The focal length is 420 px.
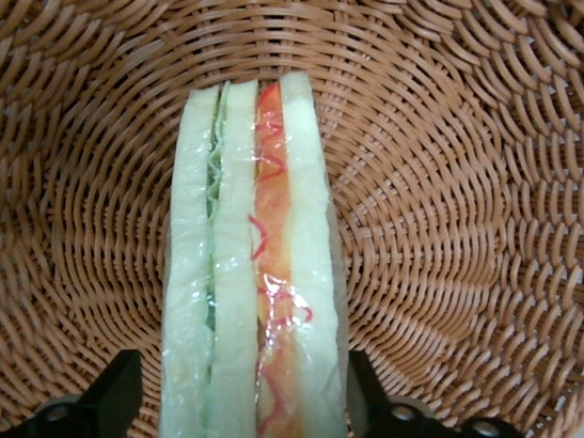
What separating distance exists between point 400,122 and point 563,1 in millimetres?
66

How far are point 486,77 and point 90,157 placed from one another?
0.170 meters

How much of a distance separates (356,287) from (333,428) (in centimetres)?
10.2

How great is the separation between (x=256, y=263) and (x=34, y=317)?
13.0cm

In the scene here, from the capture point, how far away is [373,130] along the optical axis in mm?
182

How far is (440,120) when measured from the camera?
182mm

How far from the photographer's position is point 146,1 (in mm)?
151

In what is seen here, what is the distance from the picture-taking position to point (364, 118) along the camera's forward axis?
0.592ft

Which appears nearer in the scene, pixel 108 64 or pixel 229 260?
pixel 229 260

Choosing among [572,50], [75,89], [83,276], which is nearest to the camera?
[572,50]

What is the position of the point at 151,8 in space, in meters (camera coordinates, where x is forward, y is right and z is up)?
(0.154, -0.053, 0.078)

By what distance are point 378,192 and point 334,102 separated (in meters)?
0.045

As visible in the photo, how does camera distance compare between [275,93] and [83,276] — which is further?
[83,276]

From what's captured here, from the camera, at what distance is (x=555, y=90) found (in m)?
0.157

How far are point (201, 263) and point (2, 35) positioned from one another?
9.9cm

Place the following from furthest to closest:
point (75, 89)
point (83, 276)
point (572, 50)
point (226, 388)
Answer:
point (83, 276) > point (75, 89) > point (572, 50) > point (226, 388)

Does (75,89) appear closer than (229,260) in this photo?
No

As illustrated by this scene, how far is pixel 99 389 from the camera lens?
12.0 centimetres

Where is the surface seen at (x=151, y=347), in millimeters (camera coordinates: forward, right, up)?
(207, -72, -66)

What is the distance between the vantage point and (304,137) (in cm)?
14.1

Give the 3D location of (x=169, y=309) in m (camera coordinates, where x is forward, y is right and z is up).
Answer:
(0.120, -0.036, -0.027)

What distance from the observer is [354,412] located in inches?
5.11

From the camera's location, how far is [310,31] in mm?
168
